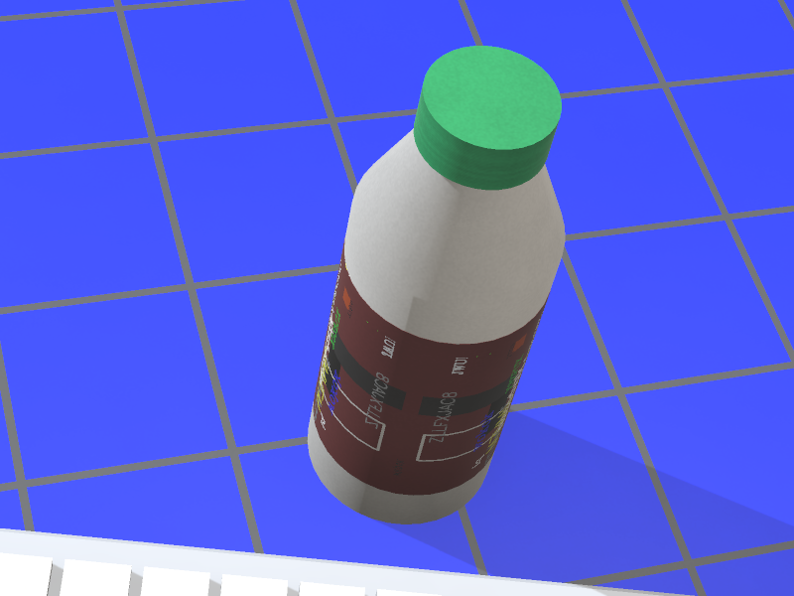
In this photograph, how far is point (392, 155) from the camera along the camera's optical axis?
0.413m

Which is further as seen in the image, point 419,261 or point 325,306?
point 325,306

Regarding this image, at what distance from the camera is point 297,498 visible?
1.591 feet

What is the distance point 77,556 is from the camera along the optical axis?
45.0cm

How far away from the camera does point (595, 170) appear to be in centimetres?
57.1

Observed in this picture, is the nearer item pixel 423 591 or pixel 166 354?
pixel 423 591

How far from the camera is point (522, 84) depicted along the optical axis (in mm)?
395

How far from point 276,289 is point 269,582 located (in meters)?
0.104

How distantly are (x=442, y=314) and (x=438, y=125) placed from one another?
0.157 ft

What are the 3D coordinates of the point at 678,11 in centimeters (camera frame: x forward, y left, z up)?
(62.0, -9.4, 9.6)

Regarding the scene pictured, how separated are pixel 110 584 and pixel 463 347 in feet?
0.341

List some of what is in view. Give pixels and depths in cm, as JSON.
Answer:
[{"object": "bottle", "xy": [440, 291], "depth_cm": 40.8}]

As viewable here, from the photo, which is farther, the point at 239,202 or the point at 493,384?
the point at 239,202

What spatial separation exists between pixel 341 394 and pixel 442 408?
0.028 meters

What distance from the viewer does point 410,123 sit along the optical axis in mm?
572

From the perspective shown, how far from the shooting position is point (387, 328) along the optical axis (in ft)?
1.388

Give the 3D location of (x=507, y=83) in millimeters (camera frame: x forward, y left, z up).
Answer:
(395, -24, 46)

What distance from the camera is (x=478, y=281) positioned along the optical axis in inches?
16.02
